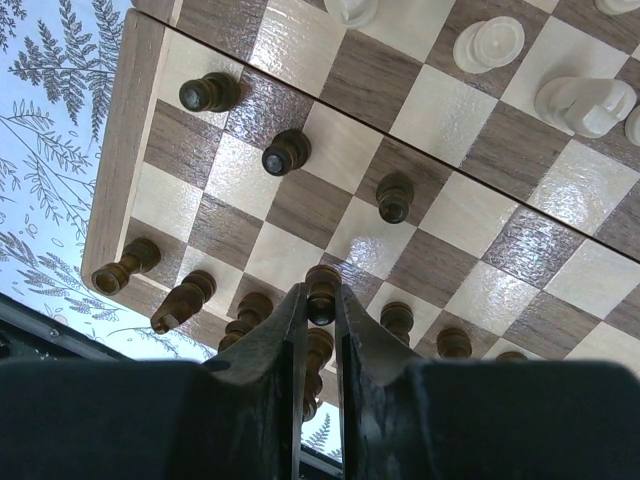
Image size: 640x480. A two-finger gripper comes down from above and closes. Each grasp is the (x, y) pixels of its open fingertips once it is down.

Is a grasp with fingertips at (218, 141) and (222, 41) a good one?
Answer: Yes

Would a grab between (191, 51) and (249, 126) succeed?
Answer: Yes

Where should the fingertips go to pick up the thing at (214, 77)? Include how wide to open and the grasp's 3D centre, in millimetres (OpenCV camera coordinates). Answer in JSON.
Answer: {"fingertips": [[207, 40], [229, 140]], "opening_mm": 37, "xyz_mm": [-41, -59, 152]}

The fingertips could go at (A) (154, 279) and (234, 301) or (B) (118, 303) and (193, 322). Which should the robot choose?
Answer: A

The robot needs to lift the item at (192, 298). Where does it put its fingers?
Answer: [[159, 282], [229, 298]]

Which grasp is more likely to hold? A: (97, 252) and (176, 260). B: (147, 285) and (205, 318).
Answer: A

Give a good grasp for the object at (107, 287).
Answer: [[107, 239], [167, 275]]

